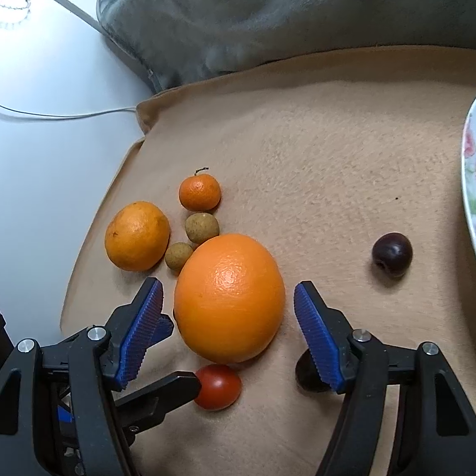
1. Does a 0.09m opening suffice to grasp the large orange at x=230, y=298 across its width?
yes
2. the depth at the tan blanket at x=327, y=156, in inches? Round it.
7in
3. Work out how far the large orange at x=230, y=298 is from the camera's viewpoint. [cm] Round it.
12cm
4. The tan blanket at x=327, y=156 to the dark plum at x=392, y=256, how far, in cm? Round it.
9cm
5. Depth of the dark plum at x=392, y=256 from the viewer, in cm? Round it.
11cm
